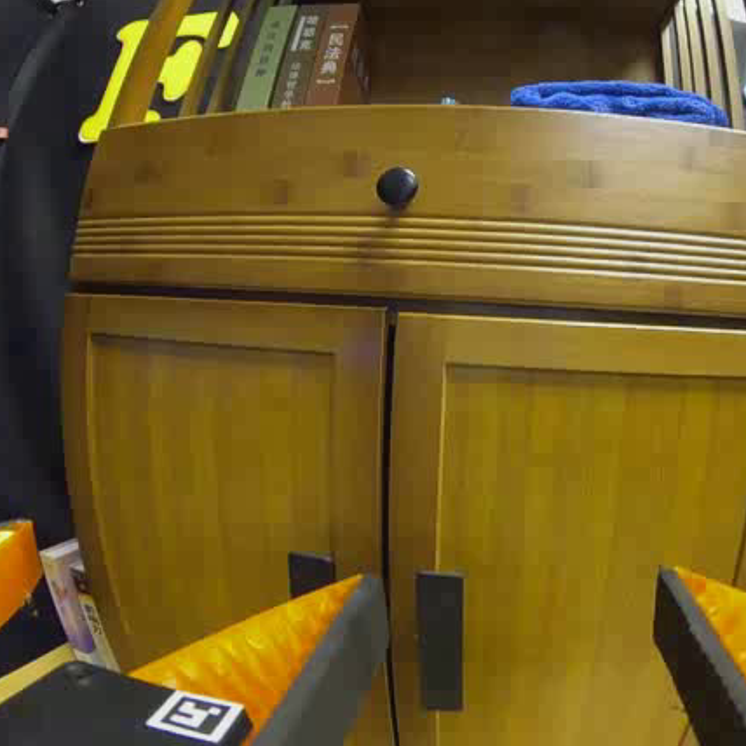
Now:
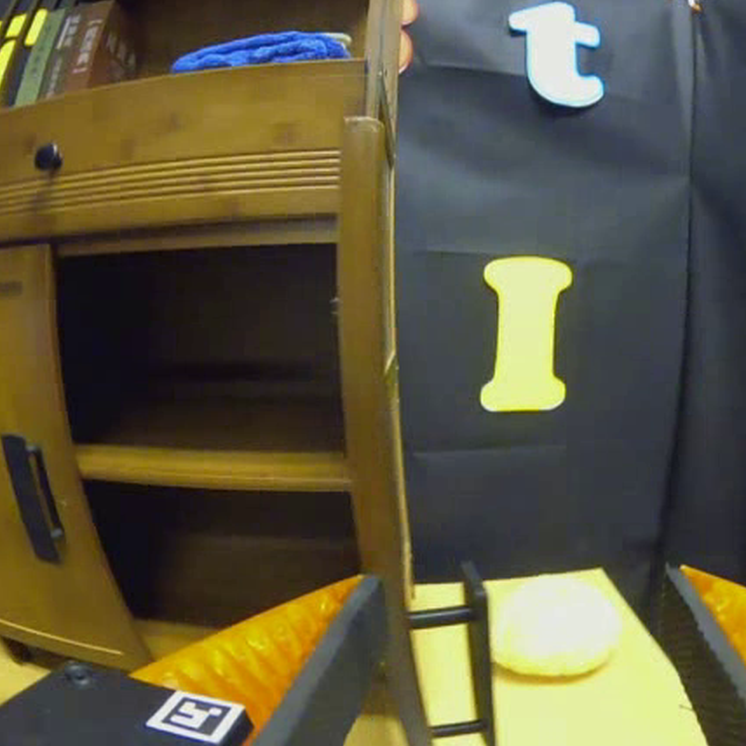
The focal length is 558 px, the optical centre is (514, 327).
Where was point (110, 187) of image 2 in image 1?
[495, 244]
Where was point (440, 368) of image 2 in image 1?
hidden
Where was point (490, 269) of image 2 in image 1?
hidden
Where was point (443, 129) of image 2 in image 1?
hidden
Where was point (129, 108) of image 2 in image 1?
[513, 144]
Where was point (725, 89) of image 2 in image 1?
out of view
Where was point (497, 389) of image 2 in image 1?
hidden
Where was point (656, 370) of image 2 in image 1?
out of view
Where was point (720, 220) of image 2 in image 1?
out of view
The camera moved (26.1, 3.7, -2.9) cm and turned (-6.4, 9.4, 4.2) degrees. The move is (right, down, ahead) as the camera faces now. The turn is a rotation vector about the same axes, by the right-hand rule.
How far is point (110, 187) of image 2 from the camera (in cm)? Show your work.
Same point in image 1: (495, 244)
Lens distortion: too large to triangulate
Estimated depth ≈ 36.3 cm
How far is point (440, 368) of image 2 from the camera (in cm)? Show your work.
Same point in image 1: hidden, so can't triangulate
Estimated depth ≈ 98.1 cm
